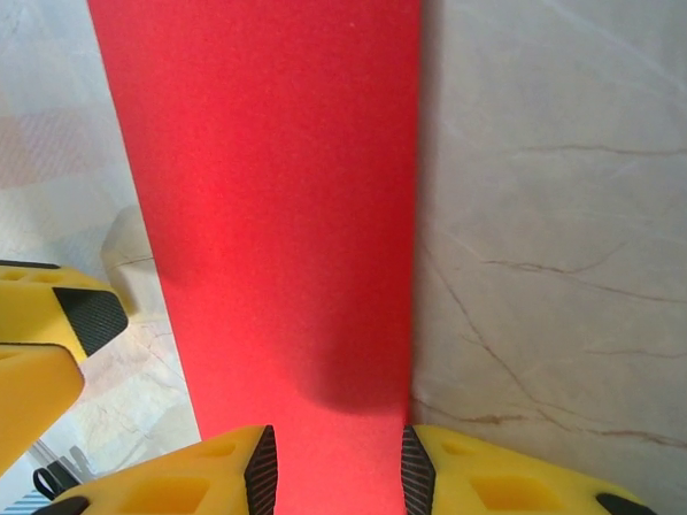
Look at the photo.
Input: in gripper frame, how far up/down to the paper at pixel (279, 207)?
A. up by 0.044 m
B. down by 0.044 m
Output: A
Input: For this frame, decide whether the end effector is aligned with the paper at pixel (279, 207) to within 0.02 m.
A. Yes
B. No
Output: B
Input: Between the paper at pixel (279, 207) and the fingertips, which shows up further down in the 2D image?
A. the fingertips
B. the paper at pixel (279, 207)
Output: A
